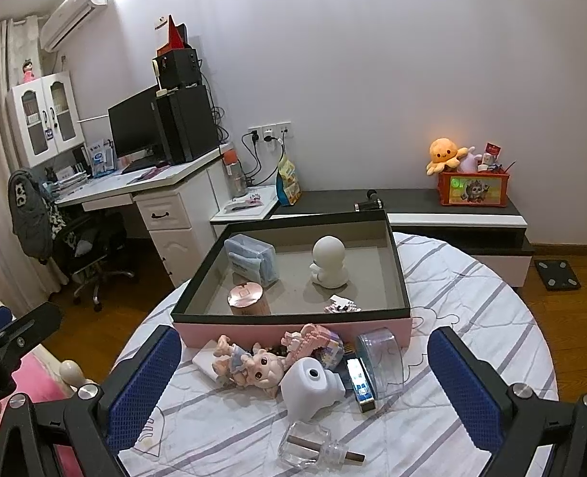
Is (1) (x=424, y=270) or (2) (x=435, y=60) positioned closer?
(1) (x=424, y=270)

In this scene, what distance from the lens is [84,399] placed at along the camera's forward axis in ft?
0.187

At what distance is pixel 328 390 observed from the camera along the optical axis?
236 mm

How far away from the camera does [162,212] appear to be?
1286 millimetres

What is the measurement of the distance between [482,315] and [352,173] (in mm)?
1258

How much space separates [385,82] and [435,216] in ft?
2.179

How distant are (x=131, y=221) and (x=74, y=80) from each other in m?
1.370

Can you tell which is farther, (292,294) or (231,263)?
(231,263)

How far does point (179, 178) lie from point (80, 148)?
160.9cm

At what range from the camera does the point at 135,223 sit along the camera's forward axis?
2.198 m

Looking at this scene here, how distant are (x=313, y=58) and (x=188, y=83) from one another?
626 millimetres

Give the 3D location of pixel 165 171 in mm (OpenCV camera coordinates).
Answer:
(-621, -323, 1311)

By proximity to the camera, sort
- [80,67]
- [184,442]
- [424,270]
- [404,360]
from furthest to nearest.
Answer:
[80,67], [424,270], [404,360], [184,442]

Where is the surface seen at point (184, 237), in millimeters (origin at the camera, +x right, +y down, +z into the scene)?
(-515, -6, 1336)

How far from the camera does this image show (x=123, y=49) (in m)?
1.454

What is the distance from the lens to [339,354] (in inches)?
11.00

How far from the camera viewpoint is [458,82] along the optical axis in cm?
107.7

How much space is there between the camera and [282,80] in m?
1.339

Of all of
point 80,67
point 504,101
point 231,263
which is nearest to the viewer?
point 231,263

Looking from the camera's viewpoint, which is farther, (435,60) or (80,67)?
(80,67)

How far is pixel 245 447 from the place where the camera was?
8.81 inches

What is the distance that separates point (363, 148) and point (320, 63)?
47.6cm

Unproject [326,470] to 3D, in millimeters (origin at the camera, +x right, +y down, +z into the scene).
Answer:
(27, 198, 194)
